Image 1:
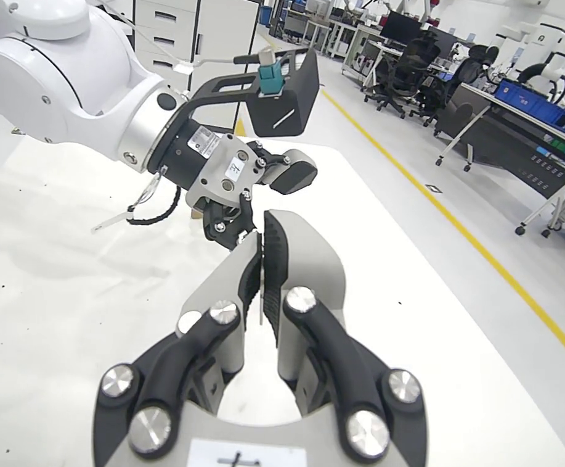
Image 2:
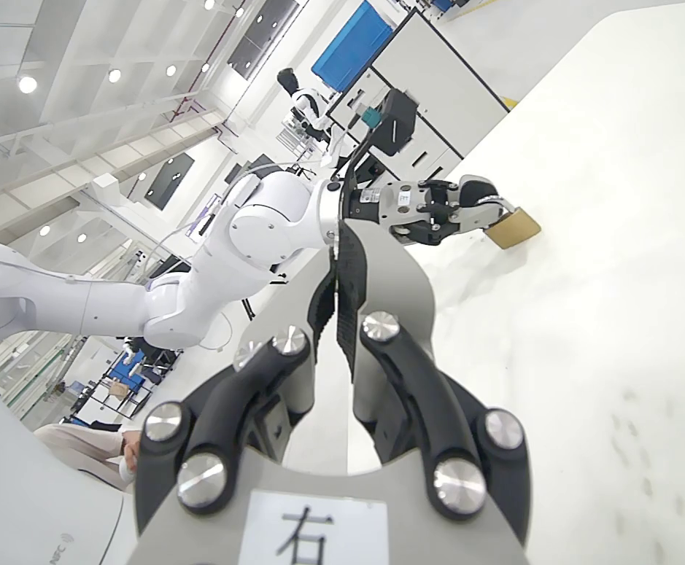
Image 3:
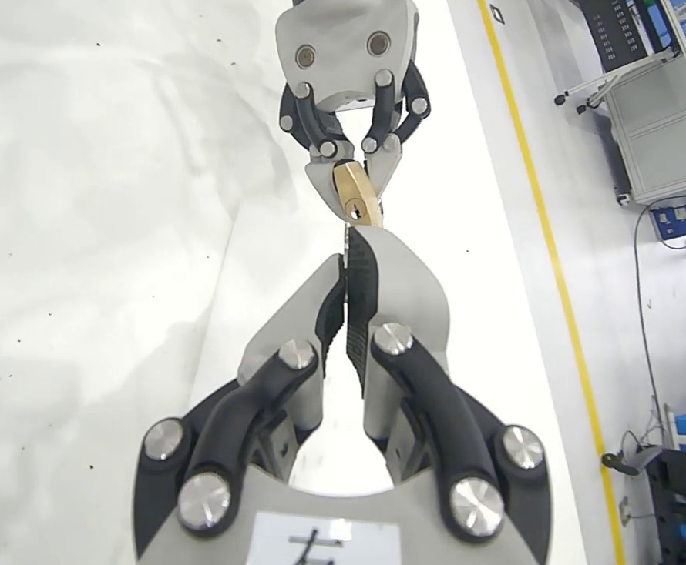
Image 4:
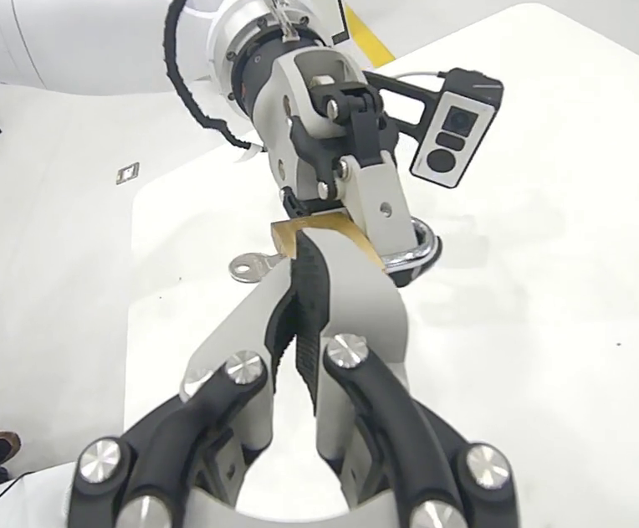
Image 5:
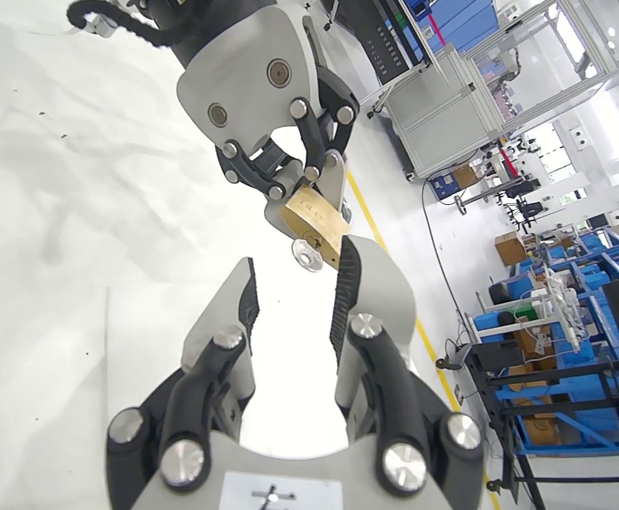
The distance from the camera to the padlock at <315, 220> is 0.6 ft.
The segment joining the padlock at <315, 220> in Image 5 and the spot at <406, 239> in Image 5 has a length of 8.1 ft.
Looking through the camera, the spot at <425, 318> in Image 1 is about 1.2 ft away.
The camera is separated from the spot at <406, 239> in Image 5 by 8.2 ft.
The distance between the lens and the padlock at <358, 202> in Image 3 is 0.6 ft.
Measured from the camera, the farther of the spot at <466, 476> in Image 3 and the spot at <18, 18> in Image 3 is the spot at <18, 18> in Image 3.
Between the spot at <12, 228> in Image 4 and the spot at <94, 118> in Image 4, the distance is 3.4 ft.
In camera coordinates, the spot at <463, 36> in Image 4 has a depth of 1.7 ft.
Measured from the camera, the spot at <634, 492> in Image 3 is 6.4 ft away.
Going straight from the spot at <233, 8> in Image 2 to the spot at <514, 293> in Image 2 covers 23.1 ft.
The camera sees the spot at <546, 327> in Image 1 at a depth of 5.1 ft.
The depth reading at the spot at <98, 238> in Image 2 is 17.6 ft.
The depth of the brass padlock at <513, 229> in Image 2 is 1.2 ft.
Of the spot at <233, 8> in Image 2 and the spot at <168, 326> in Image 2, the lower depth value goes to the spot at <168, 326> in Image 2.
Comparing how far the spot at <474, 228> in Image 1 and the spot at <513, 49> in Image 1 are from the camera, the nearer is the spot at <474, 228> in Image 1.
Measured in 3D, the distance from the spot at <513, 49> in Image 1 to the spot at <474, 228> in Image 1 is 9.9 ft.
